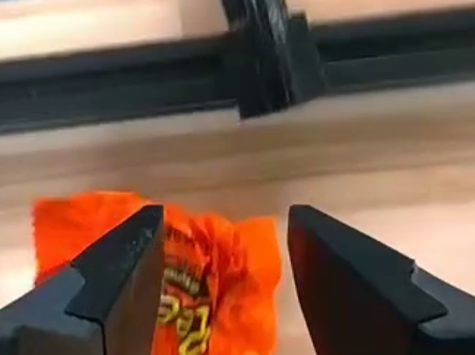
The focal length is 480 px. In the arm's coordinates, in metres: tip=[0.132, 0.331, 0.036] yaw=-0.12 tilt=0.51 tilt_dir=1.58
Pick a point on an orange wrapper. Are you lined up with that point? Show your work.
Orange wrapper: at (209, 295)
Where the gripper would land: (232, 227)
Gap right in the picture ≈ -0.007 m
Gap up in the picture ≈ -0.020 m
Picture right, in the arm's axes = (cos(yaw), sin(yaw)) = (cos(-0.12), sin(-0.12)) = (0.993, -0.120)
Picture up, in the arm's axes = (-sin(yaw), cos(yaw)) = (0.120, 0.993)
Move = gap right · picture right + gap up · picture up = -0.007 · (0.993, -0.120) + (-0.020) · (0.120, 0.993) = (-0.009, -0.019) m
New position = tip + move = (0.132, 0.331) + (-0.009, -0.019) = (0.123, 0.312) m
Distance to move = √((-0.009)² + (-0.019)²) = 0.021 m
Lined up (within 0.02 m)? 0.021 ≥ 0.02, so no
